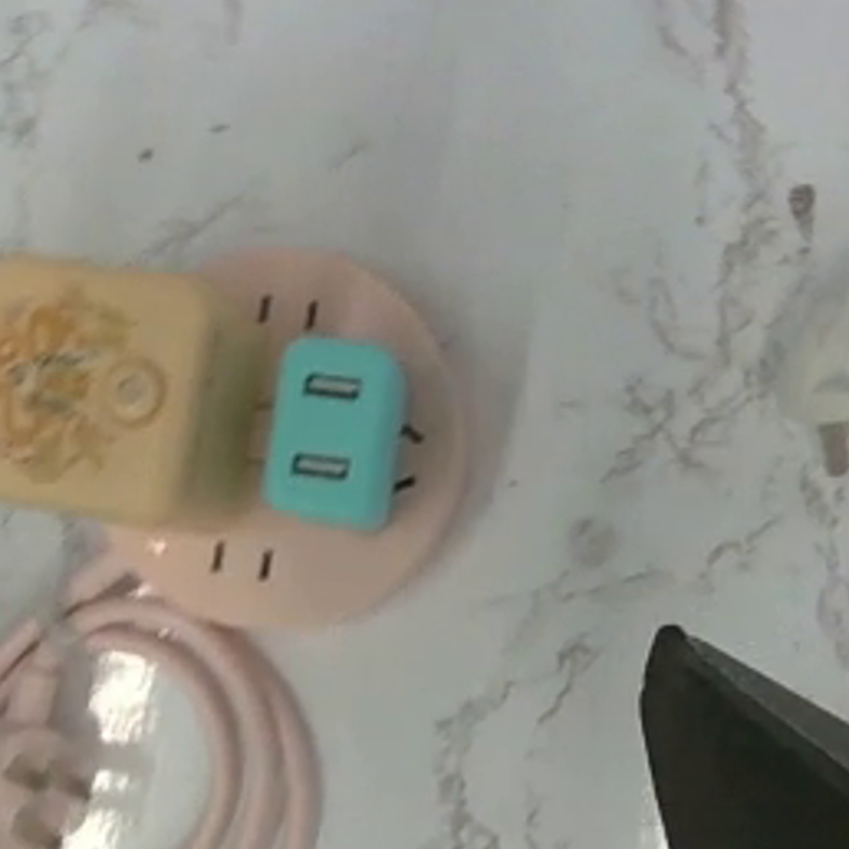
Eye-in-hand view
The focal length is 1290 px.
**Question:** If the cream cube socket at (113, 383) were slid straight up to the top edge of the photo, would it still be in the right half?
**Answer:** no

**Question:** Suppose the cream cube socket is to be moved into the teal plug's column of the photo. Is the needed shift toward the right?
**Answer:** yes

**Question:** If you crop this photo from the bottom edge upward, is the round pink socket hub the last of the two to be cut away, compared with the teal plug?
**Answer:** no

